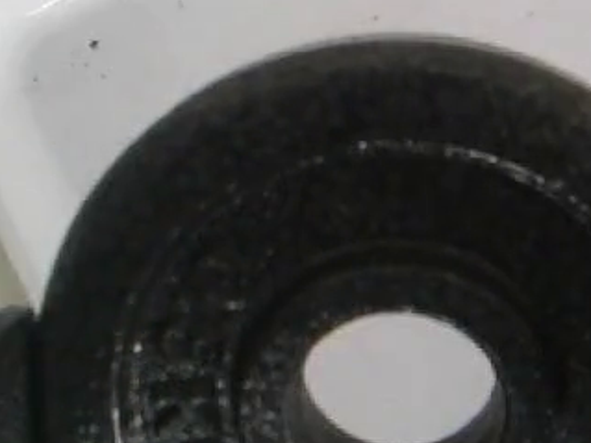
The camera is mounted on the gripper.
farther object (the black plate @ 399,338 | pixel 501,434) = The black plate @ 399,338.
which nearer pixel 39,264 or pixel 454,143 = Pixel 454,143.
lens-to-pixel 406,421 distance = 0.104 metres.
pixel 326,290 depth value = 0.094 metres.
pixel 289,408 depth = 0.098 metres.
